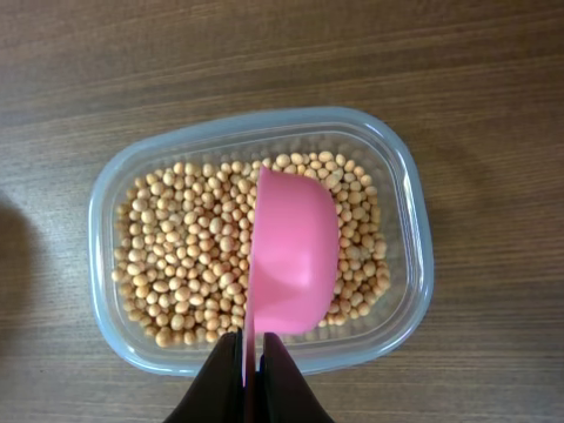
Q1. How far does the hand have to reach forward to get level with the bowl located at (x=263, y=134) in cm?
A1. The fingertips would draw level with the bowl located at (x=263, y=134) after a forward move of 11.1 centimeters.

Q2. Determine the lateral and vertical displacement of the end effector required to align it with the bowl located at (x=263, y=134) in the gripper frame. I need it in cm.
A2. The in-plane displacement from the gripper axis to the bowl located at (x=263, y=134) amounts to 0.6 centimeters to the right and 2.8 centimeters up.

